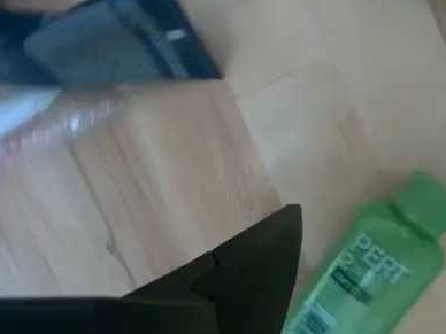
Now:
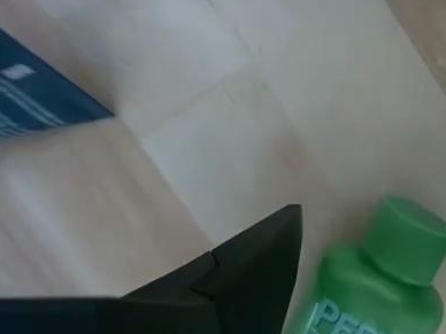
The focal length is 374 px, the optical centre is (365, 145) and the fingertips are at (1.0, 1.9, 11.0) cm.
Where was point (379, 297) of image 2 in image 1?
[402, 238]
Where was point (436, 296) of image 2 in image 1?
[441, 250]
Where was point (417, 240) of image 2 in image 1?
[437, 202]
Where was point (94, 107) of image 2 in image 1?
[209, 69]
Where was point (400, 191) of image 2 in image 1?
[427, 169]
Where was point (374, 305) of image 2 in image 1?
[397, 244]
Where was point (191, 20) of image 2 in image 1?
[292, 19]
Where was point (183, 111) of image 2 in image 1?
[273, 85]
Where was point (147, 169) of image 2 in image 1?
[238, 124]
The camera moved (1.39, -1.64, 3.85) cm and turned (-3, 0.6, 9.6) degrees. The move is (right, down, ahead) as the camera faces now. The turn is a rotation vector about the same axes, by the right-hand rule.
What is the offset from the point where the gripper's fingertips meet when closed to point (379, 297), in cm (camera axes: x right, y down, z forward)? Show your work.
Match in image 1: (402, 238)
Lens distortion: small
With the camera's turn undone = (402, 238) rotated by (3, -0.6, -9.6) degrees = (411, 210)
Disparity in y = 210 - 297 = -87 px
Pixels from centre = 210 - 145 = 65 px
Depth = (focal length * move down - pixels from centre * move ahead) / disparity = (374 * (-1.64) - 65 * 3.85) / (-87) = (-613.36 - 250.25) / (-87) = -863.61 / (-87) = 9.9 cm
Right of the camera = (x - centre x) * depth / focal length = (379 - 365) * 9.9 / 374 = 0.4 cm
Down from the camera = (y - centre y) * depth / focal length = (297 - 145) * 9.9 / 374 = 4.0 cm
Offset = (right, down, depth) - fingertips = (0.4, 4.0, 9.9) - (1.0, 1.9, 11.0) = (-0.6, 2.1, -1.1) cm
Between the fingers? maybe
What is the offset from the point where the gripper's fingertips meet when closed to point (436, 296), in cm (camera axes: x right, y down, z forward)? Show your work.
Match in image 1: (441, 250)
Lens distortion: small
With the camera's turn undone = (441, 250) rotated by (3, -0.6, -9.6) degrees = (451, 216)
Disparity in y = 216 - 296 = -80 px
Pixels from centre = 216 - 145 = 71 px
Depth = (focal length * move down - pixels from centre * move ahead) / disparity = (374 * (-1.64) - 71 * 3.85) / (-80) = (-613.36 - 273.35) / (-80) = -886.71 / (-80) = 11.1 cm
Right of the camera = (x - centre x) * depth / focal length = (436 - 365) * 11.1 / 374 = 2.1 cm
Down from the camera = (y - centre y) * depth / focal length = (296 - 145) * 11.1 / 374 = 4.5 cm
Offset = (right, down, depth) - fingertips = (2.1, 4.5, 11.1) - (1.0, 1.9, 11.0) = (1.1, 2.6, 0.1) cm
Between the fingers? no
